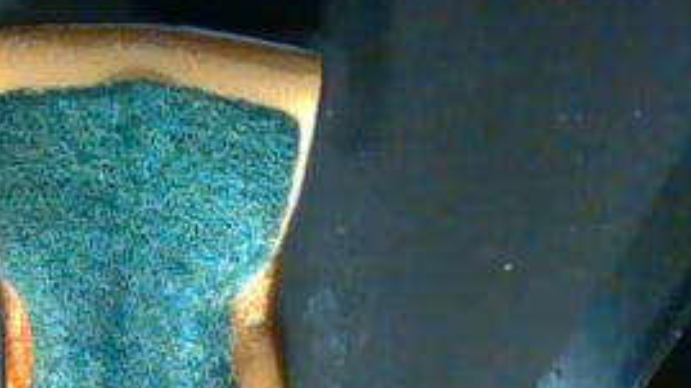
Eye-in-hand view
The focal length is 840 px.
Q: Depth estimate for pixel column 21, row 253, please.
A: about 4.8 inches
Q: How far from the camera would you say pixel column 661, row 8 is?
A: about 6.1 inches
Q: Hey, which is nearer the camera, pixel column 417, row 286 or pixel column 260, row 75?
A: pixel column 260, row 75
